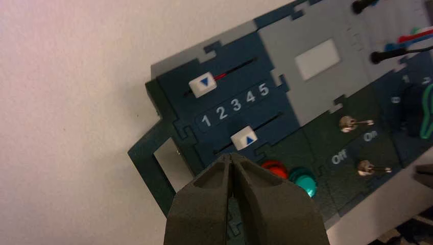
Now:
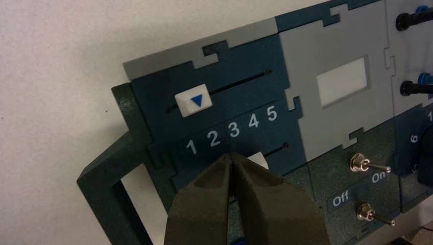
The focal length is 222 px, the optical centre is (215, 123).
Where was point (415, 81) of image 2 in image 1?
[383, 51]
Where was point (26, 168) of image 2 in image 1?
[82, 167]
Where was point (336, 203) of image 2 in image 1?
[336, 162]
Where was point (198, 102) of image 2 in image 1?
[205, 82]
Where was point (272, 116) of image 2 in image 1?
[264, 91]
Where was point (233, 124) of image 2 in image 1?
[235, 100]
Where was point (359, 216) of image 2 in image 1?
[360, 172]
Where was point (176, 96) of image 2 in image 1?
[189, 83]
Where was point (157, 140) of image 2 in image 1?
[180, 117]
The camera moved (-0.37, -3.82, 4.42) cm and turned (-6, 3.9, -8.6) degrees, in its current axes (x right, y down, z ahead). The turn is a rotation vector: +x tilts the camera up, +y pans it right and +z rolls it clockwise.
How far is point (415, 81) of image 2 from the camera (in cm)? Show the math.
Match in image 1: (383, 51)
Lens distortion: small
Without the rotation = (383, 51) rotated by (6, -3.9, 8.6) degrees = (376, 54)
Disparity in x = 376 − 415 = -39 px
Pixels from centre = 376 − 215 = 161 px
Depth = (focal length × move right − pixels from centre × move ahead) ÷ disparity = (222 × (-0.37) − 161 × 4.42) ÷ (-39) = (-82.14 − 711.62) ÷ (-39) = -793.76 ÷ (-39) = 20.4 cm
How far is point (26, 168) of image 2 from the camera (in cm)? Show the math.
Match in image 1: (82, 167)
Lens distortion: small
Without the rotation = (82, 167) rotated by (6, -3.9, 8.6) degrees = (59, 123)
Disparity in y = 123 − 168 = -45 px
Pixels from centre = 123 − 123 = 0 px
Depth = (focal length × move down − pixels from centre × move ahead) ÷ disparity = (222 × (-3.82) − 0 × 4.42) ÷ (-45) = (-848.04 − 0) ÷ (-45) = -848.04 ÷ (-45) = 18.8 cm
